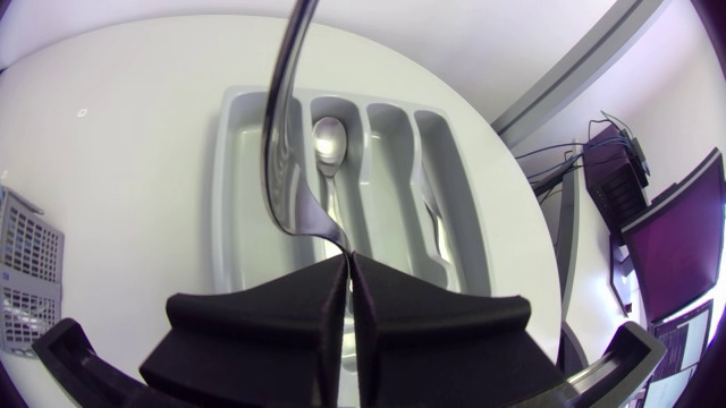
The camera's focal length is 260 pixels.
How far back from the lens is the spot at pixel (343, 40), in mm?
About 433 millimeters
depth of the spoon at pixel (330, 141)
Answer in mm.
About 291 millimeters
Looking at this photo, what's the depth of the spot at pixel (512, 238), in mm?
About 361 millimeters
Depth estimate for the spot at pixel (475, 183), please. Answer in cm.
About 38.1 centimeters
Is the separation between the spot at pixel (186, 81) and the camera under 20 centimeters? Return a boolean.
False
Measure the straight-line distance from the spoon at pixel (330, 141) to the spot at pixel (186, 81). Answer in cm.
About 23.3 centimeters
